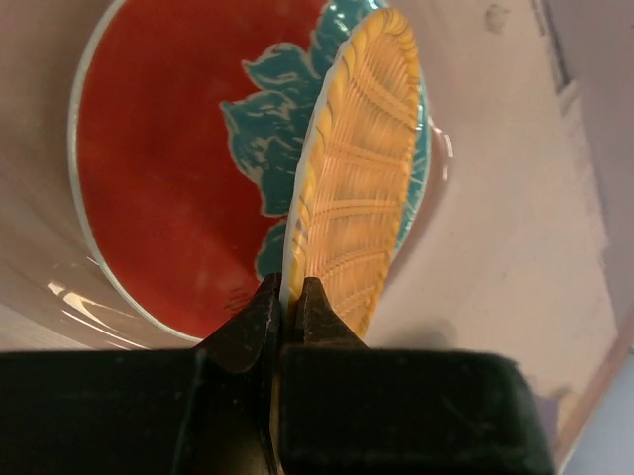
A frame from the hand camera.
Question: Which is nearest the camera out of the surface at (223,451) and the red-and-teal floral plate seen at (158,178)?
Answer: Pretty sure it's the surface at (223,451).

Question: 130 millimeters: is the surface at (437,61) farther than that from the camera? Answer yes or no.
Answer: yes

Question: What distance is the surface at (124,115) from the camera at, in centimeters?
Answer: 17.0 centimeters or so.

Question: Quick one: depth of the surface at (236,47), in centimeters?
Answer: Around 19.4 centimeters.

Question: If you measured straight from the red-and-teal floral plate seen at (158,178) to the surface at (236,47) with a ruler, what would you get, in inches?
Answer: Roughly 3.0 inches.

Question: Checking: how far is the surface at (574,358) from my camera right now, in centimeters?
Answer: The camera is 64.2 centimeters from the surface at (574,358).

